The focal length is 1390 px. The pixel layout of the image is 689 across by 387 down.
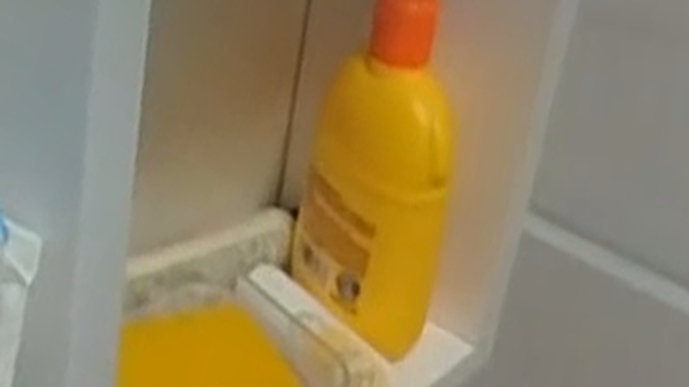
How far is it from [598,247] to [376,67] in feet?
0.578

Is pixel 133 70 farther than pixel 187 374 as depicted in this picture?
No

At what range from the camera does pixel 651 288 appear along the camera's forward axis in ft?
1.964

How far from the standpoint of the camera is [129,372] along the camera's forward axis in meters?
0.455

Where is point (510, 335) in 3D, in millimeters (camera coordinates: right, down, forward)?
(75, 64, 631)

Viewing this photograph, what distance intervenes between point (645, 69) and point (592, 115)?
36 millimetres

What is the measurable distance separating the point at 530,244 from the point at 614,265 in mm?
38

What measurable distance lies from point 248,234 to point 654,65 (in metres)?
0.186

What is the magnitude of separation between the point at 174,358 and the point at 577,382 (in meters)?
0.233

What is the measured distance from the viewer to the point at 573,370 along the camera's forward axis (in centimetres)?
62.7

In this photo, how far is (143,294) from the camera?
1.634 ft

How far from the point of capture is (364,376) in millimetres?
485

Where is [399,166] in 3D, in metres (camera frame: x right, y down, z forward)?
(0.019, -0.009, 0.474)

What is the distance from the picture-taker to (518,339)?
2.070 ft

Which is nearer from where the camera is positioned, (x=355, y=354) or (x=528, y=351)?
(x=355, y=354)

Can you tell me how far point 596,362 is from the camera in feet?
2.025

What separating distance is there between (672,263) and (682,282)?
10 mm

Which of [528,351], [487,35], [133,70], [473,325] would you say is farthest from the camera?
[473,325]

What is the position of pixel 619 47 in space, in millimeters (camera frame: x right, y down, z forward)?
(114, -61, 574)

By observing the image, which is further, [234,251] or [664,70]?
[664,70]

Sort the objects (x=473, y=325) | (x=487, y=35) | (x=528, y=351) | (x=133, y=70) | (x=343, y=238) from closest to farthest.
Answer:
(x=133, y=70) < (x=343, y=238) < (x=487, y=35) < (x=528, y=351) < (x=473, y=325)

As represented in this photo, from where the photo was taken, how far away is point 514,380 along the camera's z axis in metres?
0.642

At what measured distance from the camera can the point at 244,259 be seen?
52.4cm
